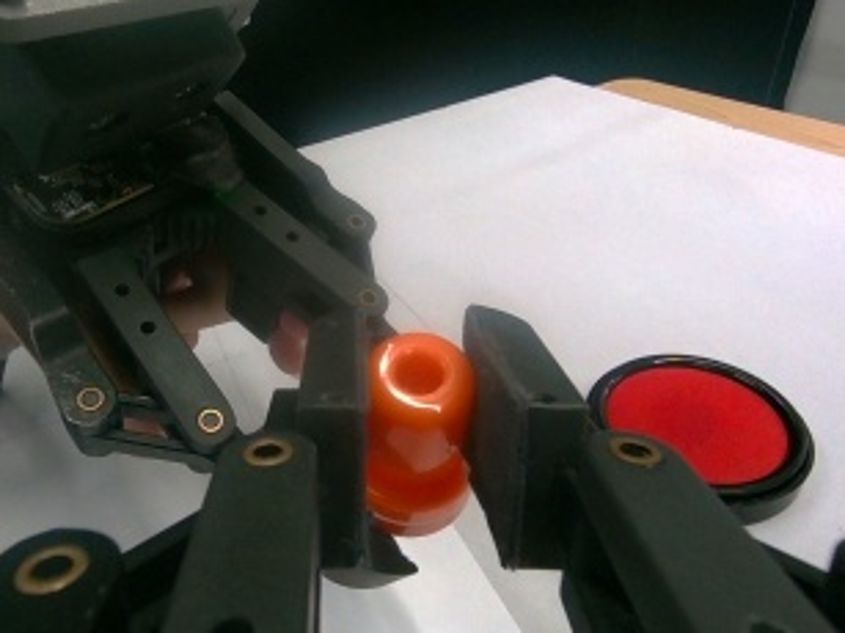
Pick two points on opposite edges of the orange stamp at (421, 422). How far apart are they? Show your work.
Real span ≈ 3.3 cm
Endpoints: (421, 334), (421, 535)
Span in pixels = 535 - 334 = 201 px
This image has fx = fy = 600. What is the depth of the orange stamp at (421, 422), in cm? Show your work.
Distance = focal length * real span / span in pixels = 600 * 3.3 / 201 = 9.9 cm
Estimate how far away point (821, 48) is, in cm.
136.3
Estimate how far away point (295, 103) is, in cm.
71.0
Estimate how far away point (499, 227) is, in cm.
35.4
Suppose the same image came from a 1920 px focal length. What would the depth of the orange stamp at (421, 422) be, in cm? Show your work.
Distance = focal length * real span / span in pixels = 1920 * 3.3 / 201 = 31.5 cm
